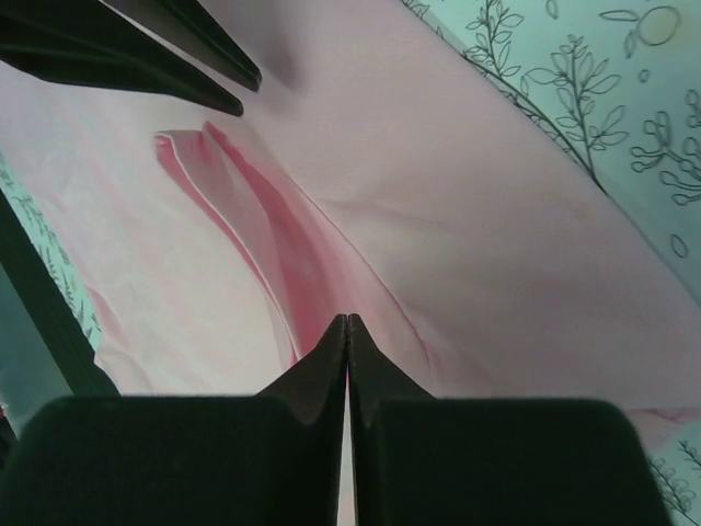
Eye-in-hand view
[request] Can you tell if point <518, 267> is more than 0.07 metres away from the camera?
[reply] yep
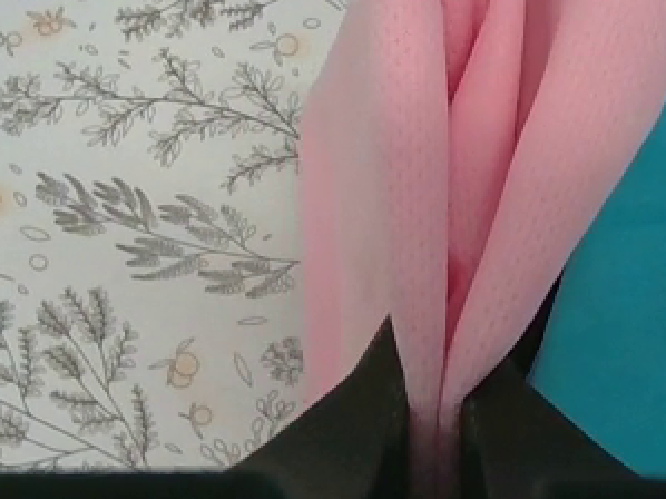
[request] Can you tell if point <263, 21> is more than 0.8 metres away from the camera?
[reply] nope
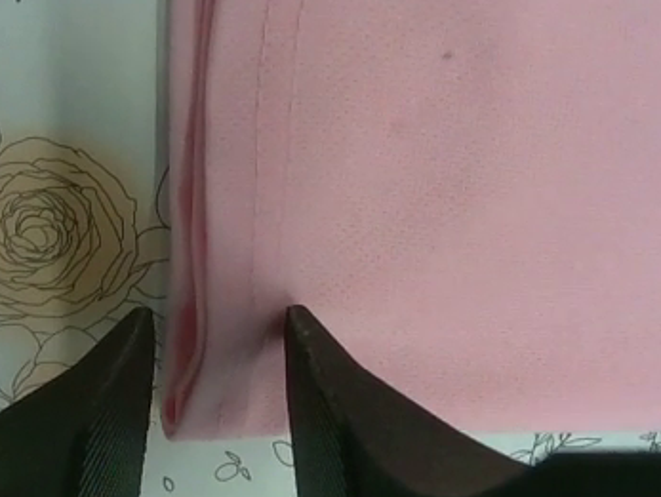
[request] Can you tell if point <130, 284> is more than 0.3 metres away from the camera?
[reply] nope
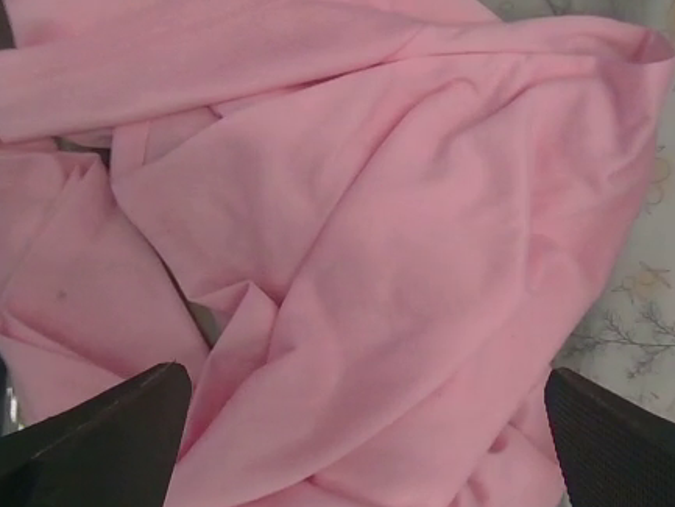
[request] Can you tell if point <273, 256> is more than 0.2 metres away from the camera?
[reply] yep
